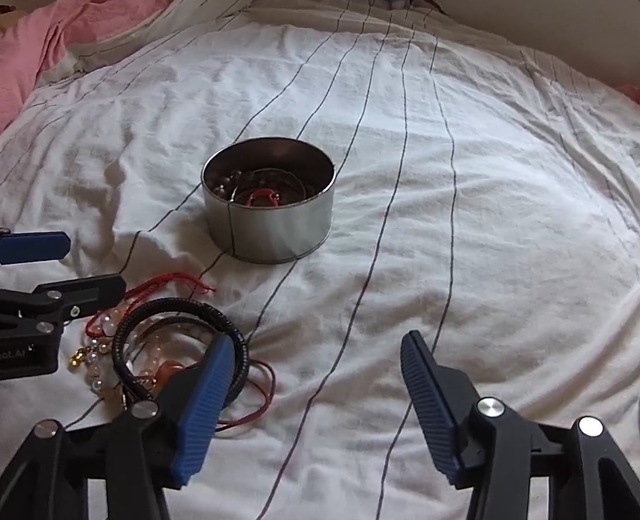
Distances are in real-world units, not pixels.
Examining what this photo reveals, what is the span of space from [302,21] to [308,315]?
2.367 ft

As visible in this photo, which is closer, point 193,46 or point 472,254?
point 472,254

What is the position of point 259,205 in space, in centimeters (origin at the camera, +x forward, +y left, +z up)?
(27.3, 4.7, 4.2)

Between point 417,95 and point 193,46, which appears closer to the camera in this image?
point 417,95

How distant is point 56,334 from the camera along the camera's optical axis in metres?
0.103

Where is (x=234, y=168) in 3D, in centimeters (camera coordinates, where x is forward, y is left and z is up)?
(28.3, 7.1, 7.6)

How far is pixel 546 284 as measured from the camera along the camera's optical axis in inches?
9.42

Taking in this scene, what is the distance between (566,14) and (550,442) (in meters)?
1.178

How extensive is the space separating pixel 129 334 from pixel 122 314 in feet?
0.076

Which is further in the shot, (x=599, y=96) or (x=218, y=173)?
(x=599, y=96)

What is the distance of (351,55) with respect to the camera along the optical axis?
572 millimetres

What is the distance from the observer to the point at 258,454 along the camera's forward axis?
0.162 metres

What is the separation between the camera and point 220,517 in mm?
126

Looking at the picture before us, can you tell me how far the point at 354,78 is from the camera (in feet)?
1.629

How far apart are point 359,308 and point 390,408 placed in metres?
0.064

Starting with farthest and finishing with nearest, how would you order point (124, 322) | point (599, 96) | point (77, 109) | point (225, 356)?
1. point (599, 96)
2. point (77, 109)
3. point (124, 322)
4. point (225, 356)

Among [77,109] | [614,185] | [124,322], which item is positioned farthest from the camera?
[614,185]

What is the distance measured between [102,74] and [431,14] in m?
0.838

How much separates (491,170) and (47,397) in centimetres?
43.3

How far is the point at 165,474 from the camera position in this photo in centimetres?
6.1

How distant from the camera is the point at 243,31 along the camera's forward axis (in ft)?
2.022

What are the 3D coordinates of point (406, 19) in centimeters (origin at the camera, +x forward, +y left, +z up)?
(71.2, -21.3, 58.8)

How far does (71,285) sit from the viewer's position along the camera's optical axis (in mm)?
135
